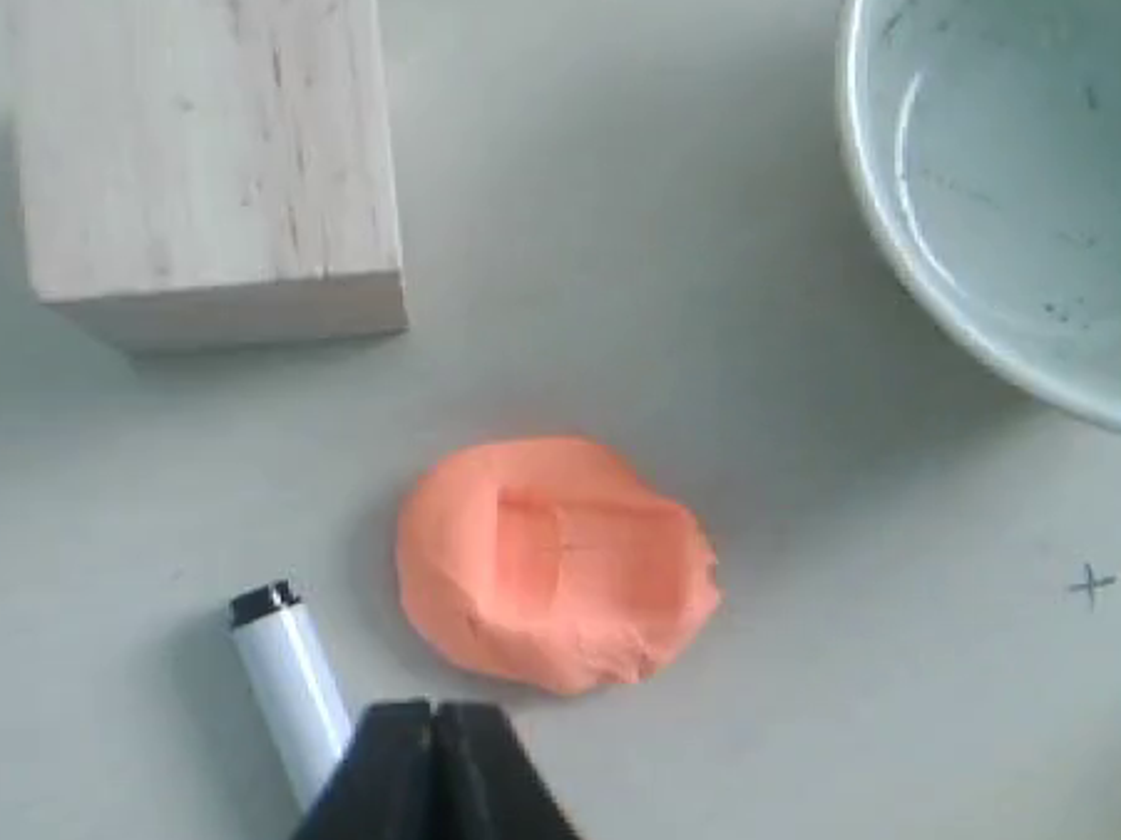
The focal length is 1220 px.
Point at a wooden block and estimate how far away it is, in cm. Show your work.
Position in the image: (202, 100)
Opposite edges: (21, 151), (385, 124)
Apparent span = sqrt((385 - 21)^2 + (151 - 124)^2) = 365 px
Physical span ≈ 5.9 cm
Distance from the camera = focal length * physical span / apparent span = 1220 * 5.9 / 365 = 19.7 cm
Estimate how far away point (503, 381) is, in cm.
25.6
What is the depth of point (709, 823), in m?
0.251
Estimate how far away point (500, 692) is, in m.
0.253
